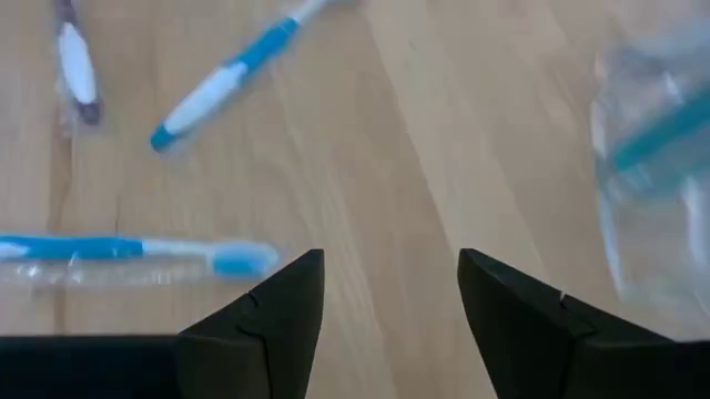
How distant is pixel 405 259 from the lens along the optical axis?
186 millimetres

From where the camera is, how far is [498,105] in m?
0.23

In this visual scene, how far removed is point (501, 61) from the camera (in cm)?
24.3

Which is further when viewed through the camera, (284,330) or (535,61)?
(535,61)

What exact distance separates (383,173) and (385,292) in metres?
0.07

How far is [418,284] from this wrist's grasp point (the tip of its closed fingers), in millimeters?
79

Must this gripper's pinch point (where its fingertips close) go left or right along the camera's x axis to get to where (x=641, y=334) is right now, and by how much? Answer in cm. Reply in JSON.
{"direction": "right", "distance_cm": 3.7}

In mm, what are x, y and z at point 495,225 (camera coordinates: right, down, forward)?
(76, 14, 197)

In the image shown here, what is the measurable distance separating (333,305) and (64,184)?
0.15 m

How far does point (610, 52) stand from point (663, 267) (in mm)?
155

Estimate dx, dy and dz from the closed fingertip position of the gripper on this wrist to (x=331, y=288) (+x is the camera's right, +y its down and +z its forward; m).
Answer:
(-0.023, 0.025, 0.068)

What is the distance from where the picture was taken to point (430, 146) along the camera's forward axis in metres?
0.21

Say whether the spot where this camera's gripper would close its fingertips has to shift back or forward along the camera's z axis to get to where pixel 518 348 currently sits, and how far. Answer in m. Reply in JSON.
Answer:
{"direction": "back", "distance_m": 0.035}

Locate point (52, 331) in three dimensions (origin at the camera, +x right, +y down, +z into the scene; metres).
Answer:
(-0.137, 0.059, 0.160)

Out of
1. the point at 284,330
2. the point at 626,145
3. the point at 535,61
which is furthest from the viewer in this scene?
the point at 535,61

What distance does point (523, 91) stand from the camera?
0.770 feet

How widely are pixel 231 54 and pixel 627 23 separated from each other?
28.9 centimetres

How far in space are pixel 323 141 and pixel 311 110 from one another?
0.91 inches

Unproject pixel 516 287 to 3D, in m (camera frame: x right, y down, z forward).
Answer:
(0.035, 0.019, 0.077)

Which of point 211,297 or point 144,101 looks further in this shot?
point 144,101

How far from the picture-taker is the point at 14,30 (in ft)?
0.73

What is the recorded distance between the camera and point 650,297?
0.19 m

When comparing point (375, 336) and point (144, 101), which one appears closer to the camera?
point (375, 336)

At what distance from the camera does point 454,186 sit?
8.04 inches

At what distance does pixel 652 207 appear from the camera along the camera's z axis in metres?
0.21

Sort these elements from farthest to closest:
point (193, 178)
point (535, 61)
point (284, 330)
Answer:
point (535, 61)
point (193, 178)
point (284, 330)

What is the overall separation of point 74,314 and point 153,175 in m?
0.07
